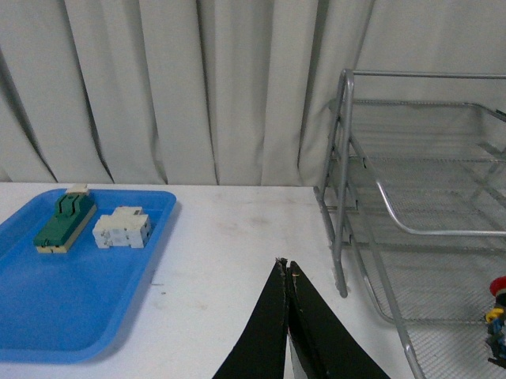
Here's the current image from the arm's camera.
What length does the green-and-cream block near column 66, row 222 have? Answer in a sentence.
Answer: Tip to tip, the green-and-cream block near column 66, row 222 measures about 12.8 centimetres.
Planning a pinch grasp: is the green-and-cream block near column 66, row 222 narrower than the 3 centimetres finger gap? Yes or no?
Answer: No.
Give your best guess for how wide the white block near column 121, row 227 is. Answer in a sentence.
Answer: Measured across, the white block near column 121, row 227 comes to 8.7 centimetres.
Need depth of the green-and-cream block near column 66, row 222 from the camera. Answer in a sentence.
Answer: The distance from the camera to the green-and-cream block near column 66, row 222 comes out to 52.4 centimetres.
